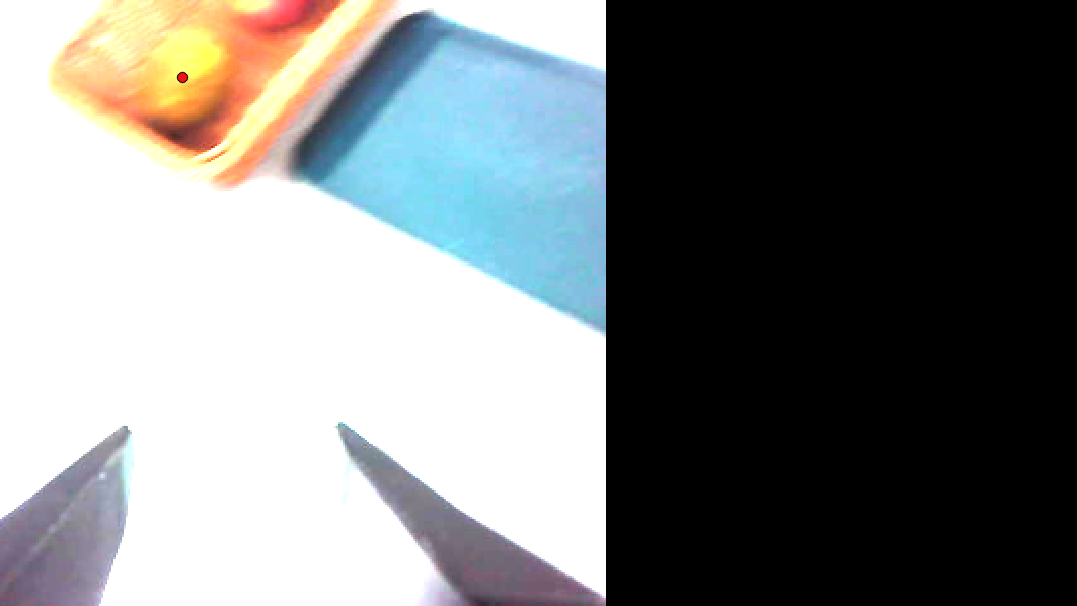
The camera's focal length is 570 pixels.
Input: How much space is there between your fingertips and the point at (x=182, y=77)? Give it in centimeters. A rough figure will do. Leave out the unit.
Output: 33
